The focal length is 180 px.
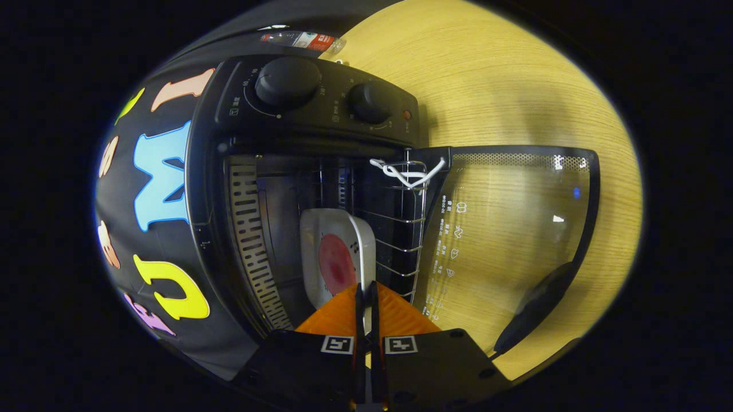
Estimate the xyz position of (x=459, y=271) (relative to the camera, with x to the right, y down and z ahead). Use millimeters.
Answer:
(77, 63, 140)

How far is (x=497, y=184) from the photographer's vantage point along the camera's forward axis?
117 mm

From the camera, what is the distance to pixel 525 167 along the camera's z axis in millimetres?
97

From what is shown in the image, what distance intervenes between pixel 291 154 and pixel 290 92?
0.137 ft

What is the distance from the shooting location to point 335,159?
13.0cm

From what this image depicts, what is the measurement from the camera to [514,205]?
10.7 centimetres

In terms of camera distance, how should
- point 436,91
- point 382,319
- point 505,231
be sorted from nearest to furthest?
point 382,319, point 505,231, point 436,91

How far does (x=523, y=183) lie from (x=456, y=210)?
0.211 ft

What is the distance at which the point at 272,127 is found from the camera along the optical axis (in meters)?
0.07

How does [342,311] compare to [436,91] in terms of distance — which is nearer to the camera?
[342,311]

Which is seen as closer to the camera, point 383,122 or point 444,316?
point 383,122

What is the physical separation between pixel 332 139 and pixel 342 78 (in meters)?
0.05

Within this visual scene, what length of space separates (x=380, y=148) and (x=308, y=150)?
0.05 metres

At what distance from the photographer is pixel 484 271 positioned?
12.3cm

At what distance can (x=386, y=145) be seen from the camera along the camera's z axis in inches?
5.09

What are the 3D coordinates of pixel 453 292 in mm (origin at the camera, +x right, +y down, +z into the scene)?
(76, 89, 142)

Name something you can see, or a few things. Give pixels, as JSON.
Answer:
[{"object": "pale wooden table", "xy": [503, 74]}, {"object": "wire rack", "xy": [401, 229]}, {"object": "black toaster oven", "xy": [310, 171]}, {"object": "white square plate", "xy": [335, 252]}]

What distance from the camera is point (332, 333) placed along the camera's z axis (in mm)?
71
